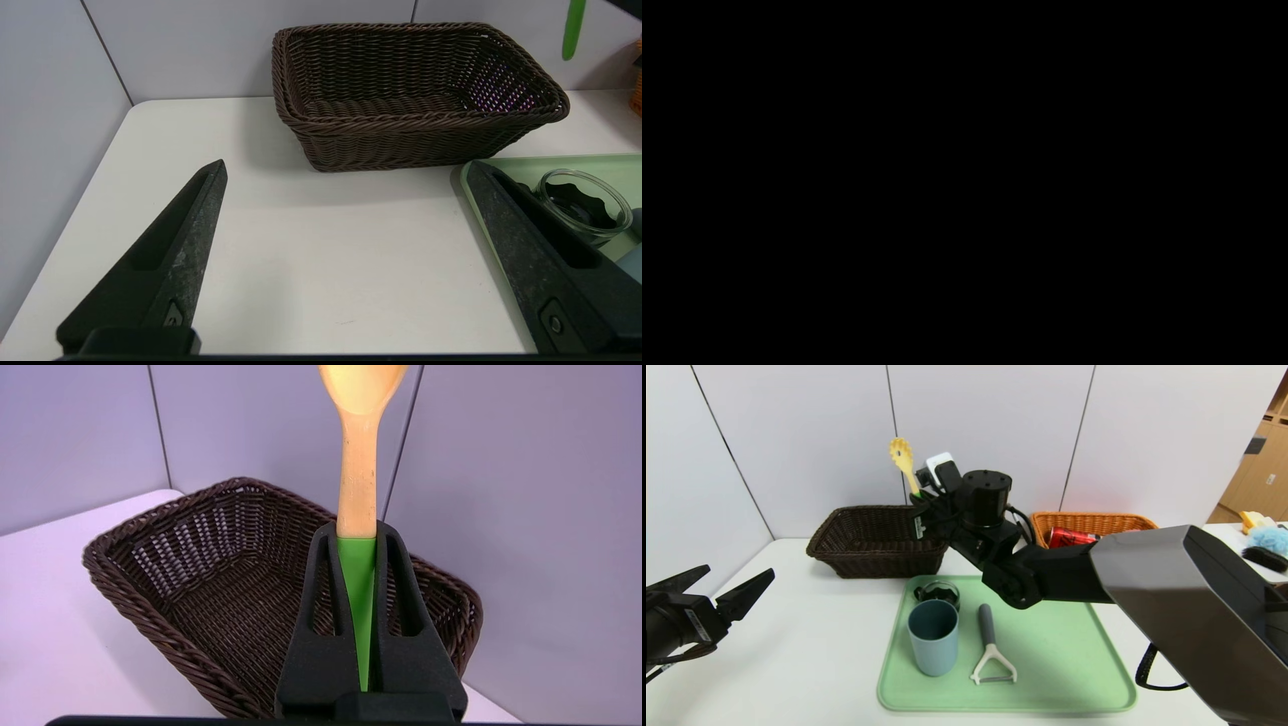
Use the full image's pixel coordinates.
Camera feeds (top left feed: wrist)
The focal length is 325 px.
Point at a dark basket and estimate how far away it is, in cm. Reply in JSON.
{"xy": [415, 95], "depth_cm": 47.7}
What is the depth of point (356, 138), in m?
0.319
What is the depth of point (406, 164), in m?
0.384
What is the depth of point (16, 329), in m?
0.269
